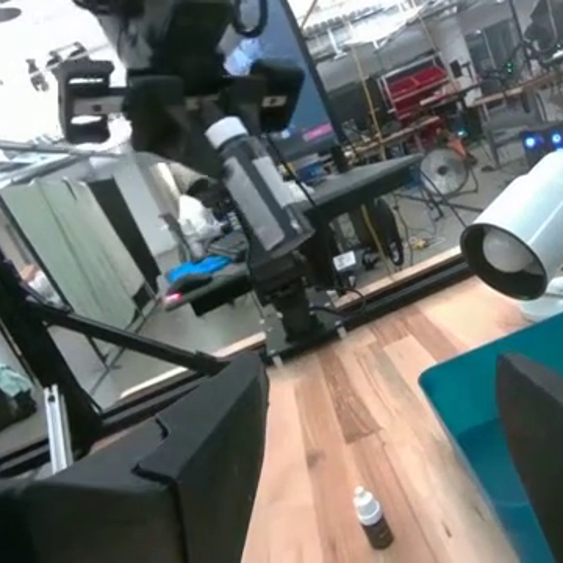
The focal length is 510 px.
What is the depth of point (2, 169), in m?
4.05
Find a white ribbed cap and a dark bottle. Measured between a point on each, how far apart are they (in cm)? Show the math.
White ribbed cap: at (227, 127), depth ~ 34.4 cm
Dark bottle: at (366, 502), depth ~ 36.3 cm
Offset in the image plane ~ 28.2 cm
Depth offset = 36.3 - 34.4 = 1.9 cm
Total distance = sqrt(offset in the image plane**2 + depth offset**2) = sqrt(28.2**2 + 1.9**2) = 28.3 cm
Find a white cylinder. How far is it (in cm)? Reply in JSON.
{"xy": [523, 240], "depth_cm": 50.6}
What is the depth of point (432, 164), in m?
4.79
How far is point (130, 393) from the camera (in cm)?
84.4
